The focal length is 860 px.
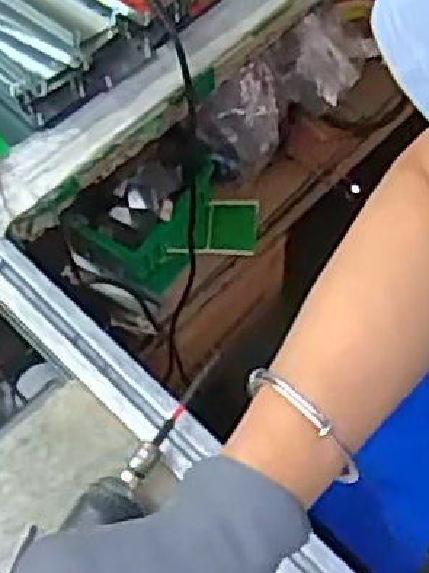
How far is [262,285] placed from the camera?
4.297ft

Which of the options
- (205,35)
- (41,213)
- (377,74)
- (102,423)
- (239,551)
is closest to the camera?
(239,551)

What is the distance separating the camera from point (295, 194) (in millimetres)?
1181

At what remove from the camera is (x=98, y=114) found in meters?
0.760

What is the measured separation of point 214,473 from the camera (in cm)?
35.8

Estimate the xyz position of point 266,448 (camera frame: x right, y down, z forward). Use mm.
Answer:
(21, 66, 360)

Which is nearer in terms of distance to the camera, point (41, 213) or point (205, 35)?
point (41, 213)

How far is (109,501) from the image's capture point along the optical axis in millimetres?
589

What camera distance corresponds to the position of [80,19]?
2.518 ft

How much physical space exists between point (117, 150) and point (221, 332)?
576mm

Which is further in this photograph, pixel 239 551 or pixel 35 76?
pixel 35 76

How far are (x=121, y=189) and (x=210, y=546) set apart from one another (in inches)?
30.59

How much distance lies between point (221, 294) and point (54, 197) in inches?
19.47

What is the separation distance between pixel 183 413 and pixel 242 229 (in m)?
0.544

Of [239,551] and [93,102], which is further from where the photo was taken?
[93,102]

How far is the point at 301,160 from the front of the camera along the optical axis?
120.7cm

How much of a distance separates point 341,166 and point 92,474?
70.0cm

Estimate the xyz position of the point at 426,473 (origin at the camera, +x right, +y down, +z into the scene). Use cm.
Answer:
(13.3, 11.7, 55.3)

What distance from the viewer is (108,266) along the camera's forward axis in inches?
43.68

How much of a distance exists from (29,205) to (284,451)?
0.432 meters

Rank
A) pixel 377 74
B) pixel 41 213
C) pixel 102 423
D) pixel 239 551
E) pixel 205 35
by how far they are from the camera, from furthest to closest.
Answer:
pixel 377 74, pixel 205 35, pixel 41 213, pixel 102 423, pixel 239 551

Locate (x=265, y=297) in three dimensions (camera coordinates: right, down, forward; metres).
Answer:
(0.079, 0.016, 1.344)

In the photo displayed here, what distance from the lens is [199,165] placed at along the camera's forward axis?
44.02 inches
